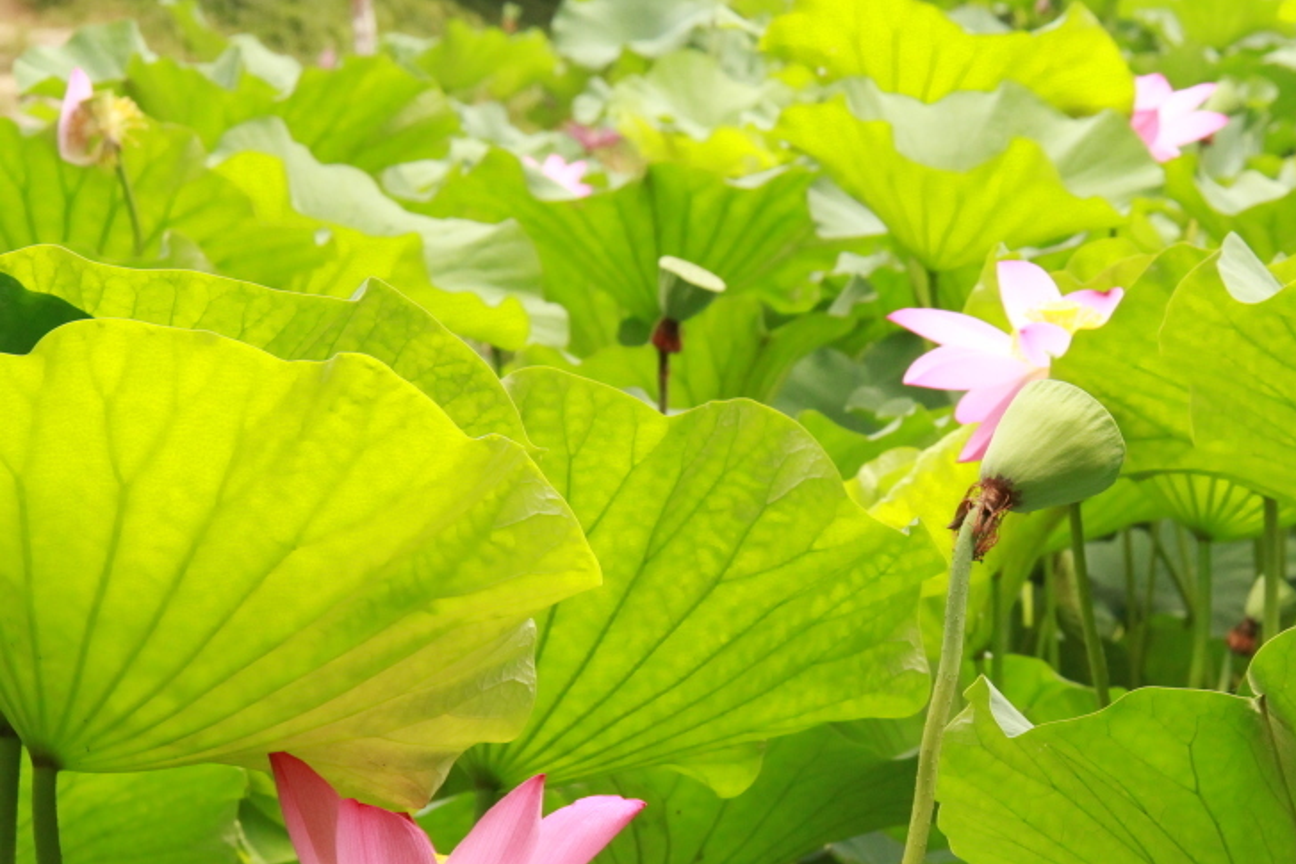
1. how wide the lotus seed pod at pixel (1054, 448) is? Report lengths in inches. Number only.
2.5
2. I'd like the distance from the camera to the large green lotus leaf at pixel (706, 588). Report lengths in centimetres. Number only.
123.1
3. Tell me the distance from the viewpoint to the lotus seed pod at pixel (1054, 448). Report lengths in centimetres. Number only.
107.5
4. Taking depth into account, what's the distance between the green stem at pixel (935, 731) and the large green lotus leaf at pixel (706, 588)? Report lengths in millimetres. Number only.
206
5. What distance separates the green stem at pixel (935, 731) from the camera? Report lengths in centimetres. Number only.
107.2
